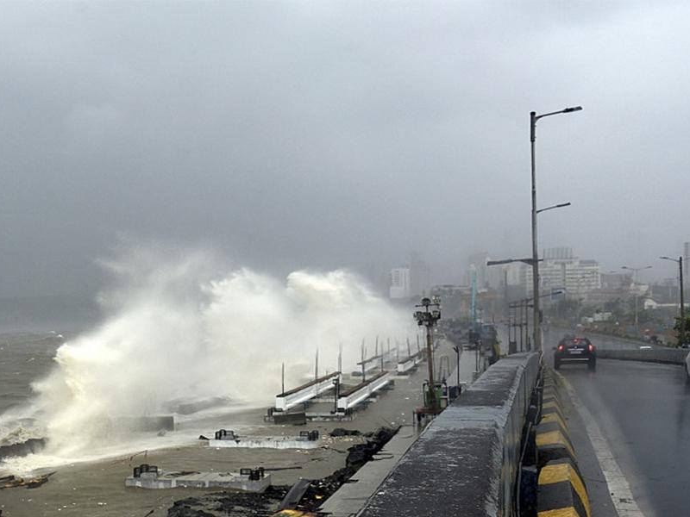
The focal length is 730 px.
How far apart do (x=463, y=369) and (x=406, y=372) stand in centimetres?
1565

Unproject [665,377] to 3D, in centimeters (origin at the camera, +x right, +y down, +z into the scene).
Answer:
(813, 303, 1871)

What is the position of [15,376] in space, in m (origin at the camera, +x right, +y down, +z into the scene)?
(-26.76, 9.65, 59.56)

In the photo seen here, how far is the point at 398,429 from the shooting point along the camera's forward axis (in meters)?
15.8

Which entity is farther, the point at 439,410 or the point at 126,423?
the point at 126,423

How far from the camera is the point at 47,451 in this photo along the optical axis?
78.1 feet

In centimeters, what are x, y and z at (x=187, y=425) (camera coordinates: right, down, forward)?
(-627, 665, 2922)

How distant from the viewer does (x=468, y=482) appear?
3.71 m

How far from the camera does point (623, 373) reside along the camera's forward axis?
21323mm

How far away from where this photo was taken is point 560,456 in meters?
7.65

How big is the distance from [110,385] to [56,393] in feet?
8.35

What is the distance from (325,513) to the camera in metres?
5.71

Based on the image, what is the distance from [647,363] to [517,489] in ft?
76.8

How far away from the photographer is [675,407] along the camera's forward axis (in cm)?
1278

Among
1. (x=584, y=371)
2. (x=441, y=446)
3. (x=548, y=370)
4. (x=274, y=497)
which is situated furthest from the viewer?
(x=584, y=371)

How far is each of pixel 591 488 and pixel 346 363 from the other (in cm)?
6289

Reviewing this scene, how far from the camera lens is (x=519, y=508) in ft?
19.7

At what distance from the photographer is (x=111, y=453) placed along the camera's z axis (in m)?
23.2

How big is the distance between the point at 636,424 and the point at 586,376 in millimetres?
10086

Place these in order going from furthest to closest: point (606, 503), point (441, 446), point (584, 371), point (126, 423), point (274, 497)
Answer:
point (126, 423) > point (584, 371) > point (274, 497) > point (606, 503) > point (441, 446)

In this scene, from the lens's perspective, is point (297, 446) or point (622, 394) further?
point (297, 446)

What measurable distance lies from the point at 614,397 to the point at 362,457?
528cm

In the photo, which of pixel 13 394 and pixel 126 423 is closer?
pixel 126 423
